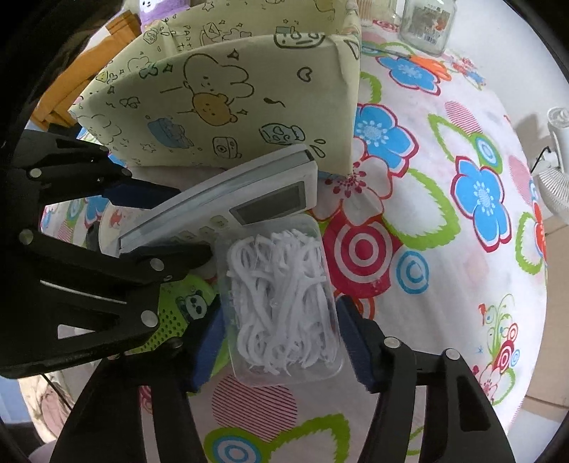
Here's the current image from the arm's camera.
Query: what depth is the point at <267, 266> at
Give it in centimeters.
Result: 11.4
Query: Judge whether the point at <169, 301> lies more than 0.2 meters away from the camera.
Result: nope
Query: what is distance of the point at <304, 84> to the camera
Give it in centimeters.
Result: 6.7
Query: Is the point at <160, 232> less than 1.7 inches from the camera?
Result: nope
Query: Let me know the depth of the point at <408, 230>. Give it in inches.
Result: 4.9
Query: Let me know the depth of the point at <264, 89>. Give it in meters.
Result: 0.073
